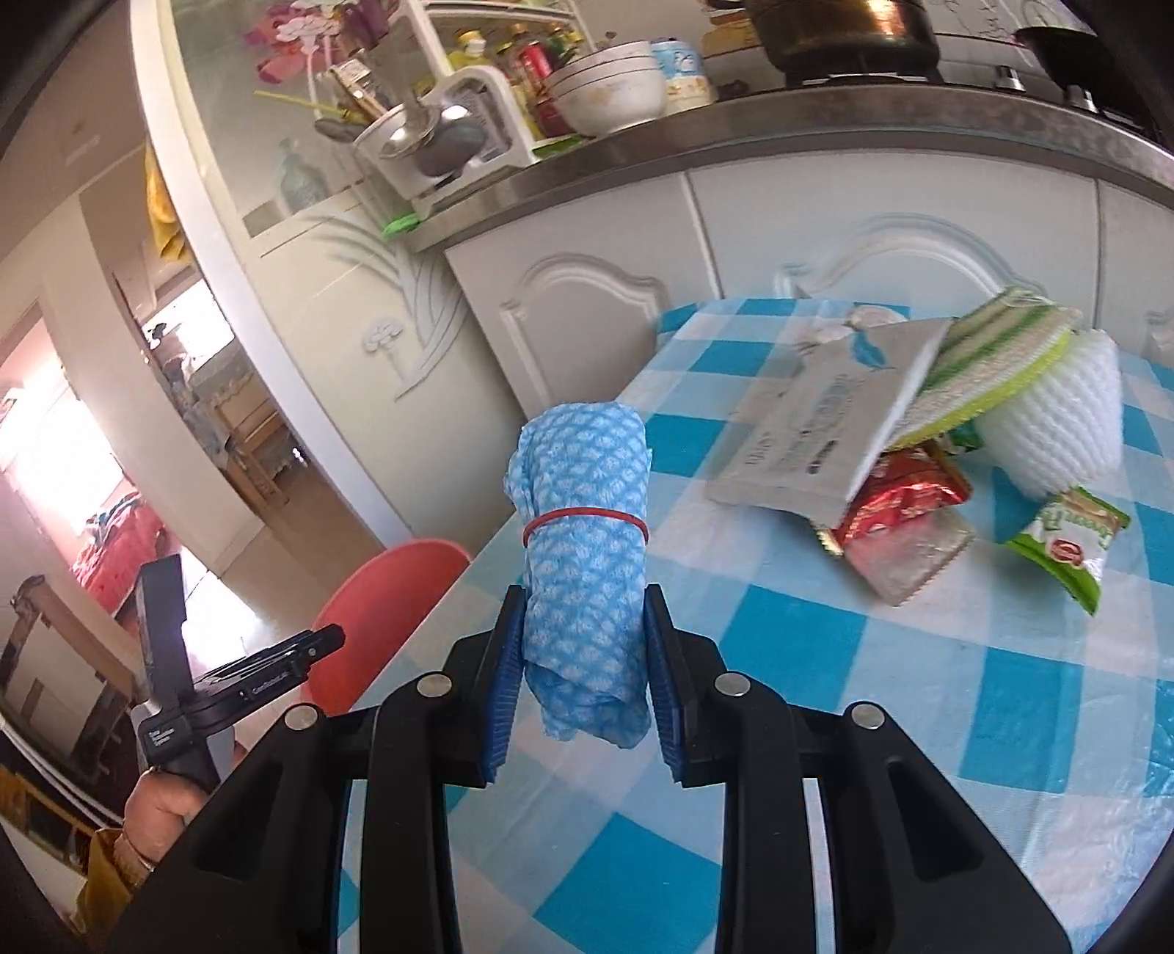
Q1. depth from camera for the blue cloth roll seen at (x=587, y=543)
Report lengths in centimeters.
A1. approximately 11.4 centimeters

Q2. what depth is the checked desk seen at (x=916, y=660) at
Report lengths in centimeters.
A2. approximately 13.2 centimeters

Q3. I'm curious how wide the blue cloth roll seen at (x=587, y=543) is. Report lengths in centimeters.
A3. approximately 3.2 centimeters

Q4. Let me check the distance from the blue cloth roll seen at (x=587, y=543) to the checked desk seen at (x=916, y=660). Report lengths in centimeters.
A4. approximately 14.0 centimeters

